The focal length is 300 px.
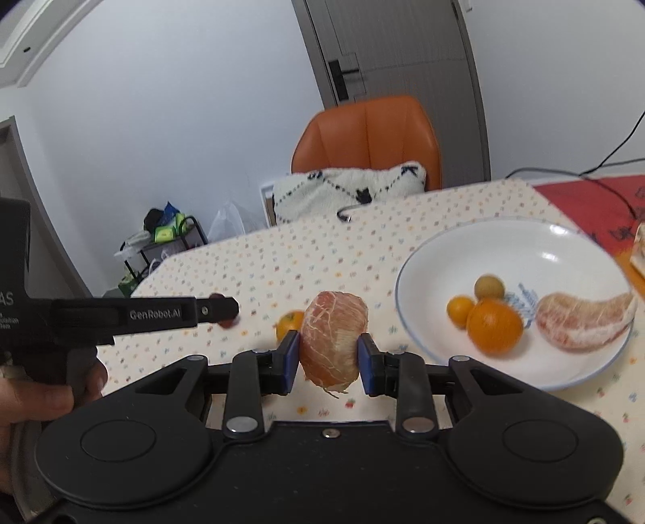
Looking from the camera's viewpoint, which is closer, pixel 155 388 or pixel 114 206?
pixel 155 388

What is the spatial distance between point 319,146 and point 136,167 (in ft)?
5.076

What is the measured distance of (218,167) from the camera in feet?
5.610

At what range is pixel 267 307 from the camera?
34.0 centimetres

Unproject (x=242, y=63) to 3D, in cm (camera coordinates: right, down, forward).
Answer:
(-50.5, -114.5, 136.6)

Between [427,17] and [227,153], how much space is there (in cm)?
143.1

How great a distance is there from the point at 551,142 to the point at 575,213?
87.4cm

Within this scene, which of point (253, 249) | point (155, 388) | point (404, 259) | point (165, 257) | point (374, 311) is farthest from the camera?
point (165, 257)

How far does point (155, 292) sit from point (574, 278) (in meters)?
0.590

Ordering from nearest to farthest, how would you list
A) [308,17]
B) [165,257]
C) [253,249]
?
1. [253,249]
2. [308,17]
3. [165,257]

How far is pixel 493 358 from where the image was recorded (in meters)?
0.196

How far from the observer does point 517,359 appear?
0.613 ft

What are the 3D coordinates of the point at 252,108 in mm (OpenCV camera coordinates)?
(-449, -901, 1516)

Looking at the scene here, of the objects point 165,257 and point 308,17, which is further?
point 165,257

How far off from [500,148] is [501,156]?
4.6 cm

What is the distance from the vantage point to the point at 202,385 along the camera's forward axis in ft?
0.256

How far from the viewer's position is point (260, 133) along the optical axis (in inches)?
62.96

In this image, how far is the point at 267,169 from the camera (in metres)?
1.714

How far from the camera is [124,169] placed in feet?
5.576

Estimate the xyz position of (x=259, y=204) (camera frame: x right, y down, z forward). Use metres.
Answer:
(-0.450, -0.384, 1.834)

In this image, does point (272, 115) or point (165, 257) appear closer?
point (272, 115)

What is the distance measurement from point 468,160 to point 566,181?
1362mm

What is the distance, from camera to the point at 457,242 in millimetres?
289
